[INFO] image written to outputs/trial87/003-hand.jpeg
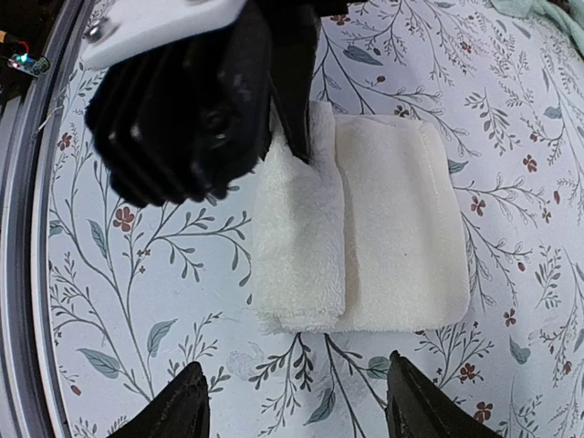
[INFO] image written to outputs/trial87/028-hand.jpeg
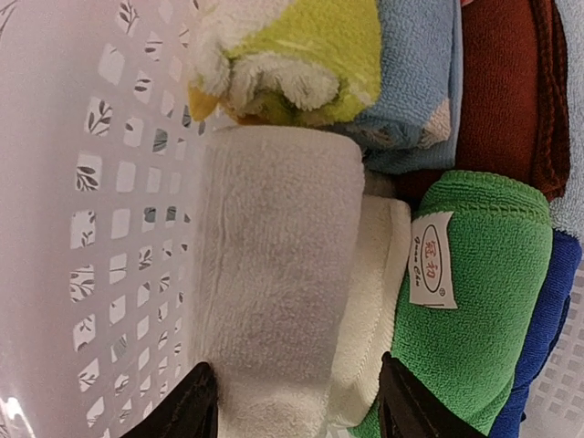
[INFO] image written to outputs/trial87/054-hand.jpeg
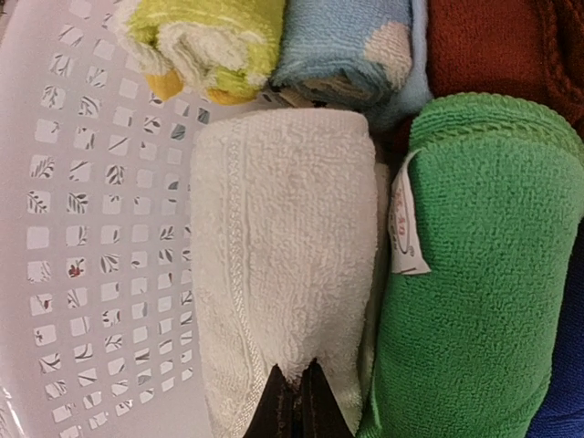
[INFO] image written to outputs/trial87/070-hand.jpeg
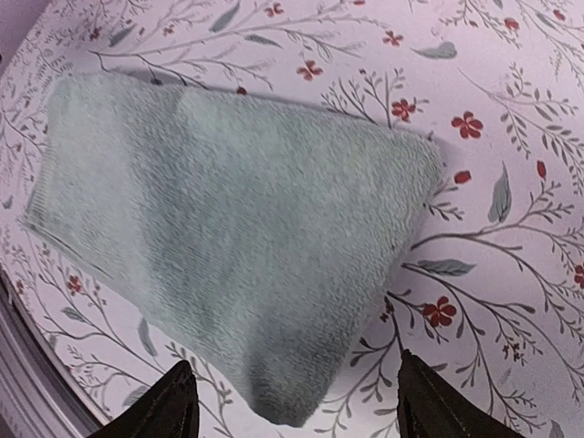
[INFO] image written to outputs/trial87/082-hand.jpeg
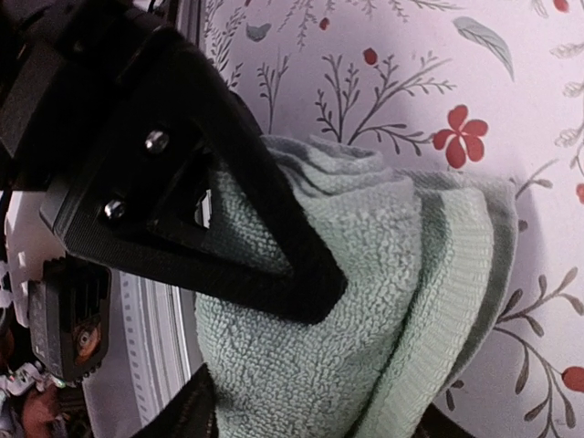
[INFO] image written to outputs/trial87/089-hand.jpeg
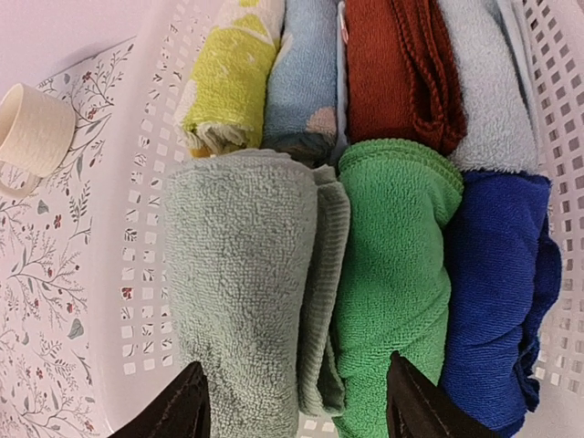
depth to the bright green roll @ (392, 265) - 12.5 cm.
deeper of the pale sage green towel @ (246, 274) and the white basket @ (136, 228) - The white basket.
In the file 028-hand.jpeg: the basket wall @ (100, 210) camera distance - 5.2 cm.
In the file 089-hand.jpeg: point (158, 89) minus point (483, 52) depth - 2.7 cm.
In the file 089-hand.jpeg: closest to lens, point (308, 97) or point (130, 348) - Point (130, 348).
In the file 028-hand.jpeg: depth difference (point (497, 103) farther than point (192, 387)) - 2.3 cm.
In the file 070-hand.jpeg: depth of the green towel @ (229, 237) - 14.3 cm.
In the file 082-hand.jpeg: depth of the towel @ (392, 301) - 7.2 cm.
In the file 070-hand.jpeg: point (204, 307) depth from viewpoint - 13.6 cm.
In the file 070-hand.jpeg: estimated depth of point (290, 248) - 13.1 cm.
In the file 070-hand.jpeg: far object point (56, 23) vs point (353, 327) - Point (56, 23).
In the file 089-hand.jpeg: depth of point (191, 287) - 11.7 cm.
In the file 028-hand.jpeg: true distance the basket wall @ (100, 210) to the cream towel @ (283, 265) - 4.7 cm.
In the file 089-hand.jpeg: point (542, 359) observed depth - 12.2 cm.
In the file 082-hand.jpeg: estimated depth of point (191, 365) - 17.9 cm.
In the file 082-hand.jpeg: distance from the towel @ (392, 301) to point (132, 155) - 7.4 cm.
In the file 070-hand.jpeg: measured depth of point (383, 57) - 15.6 cm.
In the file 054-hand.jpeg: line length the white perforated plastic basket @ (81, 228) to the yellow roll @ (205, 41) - 7.0 cm.
